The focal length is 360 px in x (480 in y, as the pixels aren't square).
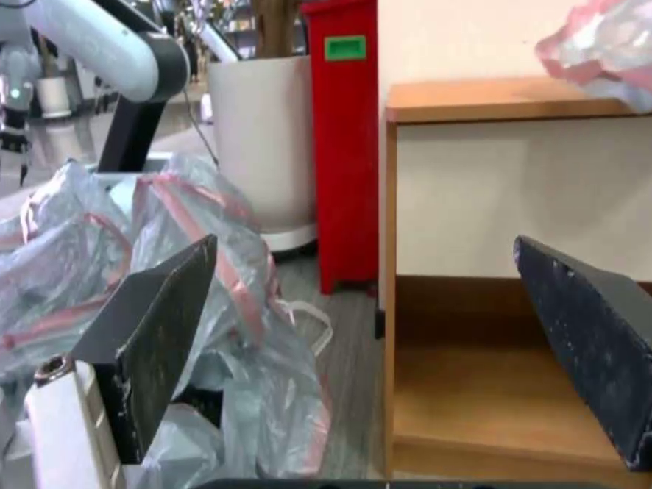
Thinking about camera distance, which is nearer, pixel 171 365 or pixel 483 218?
pixel 171 365

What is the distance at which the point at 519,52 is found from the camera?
25.85 inches

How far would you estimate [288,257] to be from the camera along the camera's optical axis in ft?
3.977

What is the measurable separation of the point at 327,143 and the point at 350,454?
1.794ft

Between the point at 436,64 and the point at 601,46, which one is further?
the point at 436,64

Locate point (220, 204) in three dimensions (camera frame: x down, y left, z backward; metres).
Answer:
(-0.080, 0.280, -0.962)

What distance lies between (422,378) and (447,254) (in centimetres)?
26.6

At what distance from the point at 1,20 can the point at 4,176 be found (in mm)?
387

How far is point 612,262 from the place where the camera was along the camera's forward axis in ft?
1.357

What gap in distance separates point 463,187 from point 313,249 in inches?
33.63

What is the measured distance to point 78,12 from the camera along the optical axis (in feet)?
3.418

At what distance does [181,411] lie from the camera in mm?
510

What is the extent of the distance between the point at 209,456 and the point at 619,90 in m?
0.505

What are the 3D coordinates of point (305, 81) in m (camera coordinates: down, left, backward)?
(-0.350, 0.058, -1.022)

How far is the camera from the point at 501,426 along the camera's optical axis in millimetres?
557

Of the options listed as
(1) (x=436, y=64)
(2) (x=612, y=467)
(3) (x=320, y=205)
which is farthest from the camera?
(3) (x=320, y=205)

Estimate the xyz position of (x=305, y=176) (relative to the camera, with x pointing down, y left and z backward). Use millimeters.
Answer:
(-158, 64, -1103)

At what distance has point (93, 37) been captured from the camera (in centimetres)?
103.8

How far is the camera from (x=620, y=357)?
77mm

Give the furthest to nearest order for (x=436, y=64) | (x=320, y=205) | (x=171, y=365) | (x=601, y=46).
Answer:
1. (x=320, y=205)
2. (x=436, y=64)
3. (x=601, y=46)
4. (x=171, y=365)

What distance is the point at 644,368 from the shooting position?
0.071m

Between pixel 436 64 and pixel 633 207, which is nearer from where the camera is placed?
pixel 633 207

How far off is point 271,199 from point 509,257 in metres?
0.768
